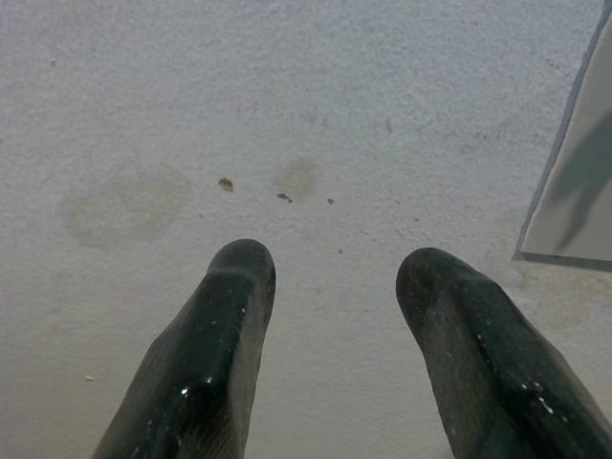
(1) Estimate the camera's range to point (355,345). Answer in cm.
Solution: 25.3 cm
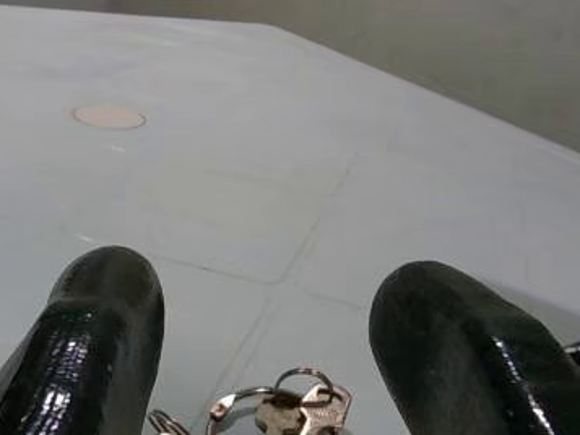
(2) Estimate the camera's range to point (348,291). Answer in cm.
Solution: 29.4 cm
